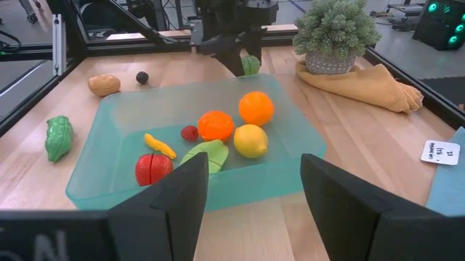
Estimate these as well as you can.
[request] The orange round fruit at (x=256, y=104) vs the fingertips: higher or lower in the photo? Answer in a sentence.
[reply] The orange round fruit at (x=256, y=104) is higher in the photo.
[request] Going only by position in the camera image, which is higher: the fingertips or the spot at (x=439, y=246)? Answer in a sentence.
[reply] The fingertips are higher in the camera image.
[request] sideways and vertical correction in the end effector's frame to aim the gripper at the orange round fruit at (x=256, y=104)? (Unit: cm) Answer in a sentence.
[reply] The gripper should go 2.4 centimeters to the right and 3.1 centimeters down.
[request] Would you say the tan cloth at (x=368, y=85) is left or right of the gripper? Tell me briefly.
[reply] The answer is right.
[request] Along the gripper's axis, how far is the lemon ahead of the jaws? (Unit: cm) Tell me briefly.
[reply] 17.9 centimeters.
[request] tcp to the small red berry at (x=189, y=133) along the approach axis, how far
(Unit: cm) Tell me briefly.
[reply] The small red berry at (x=189, y=133): 22.3 centimeters.
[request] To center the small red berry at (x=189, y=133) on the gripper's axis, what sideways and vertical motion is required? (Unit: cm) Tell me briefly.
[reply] Go 7.2 centimeters to the left and 7.1 centimeters down.
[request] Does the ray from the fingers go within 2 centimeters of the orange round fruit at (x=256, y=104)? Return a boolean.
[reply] false
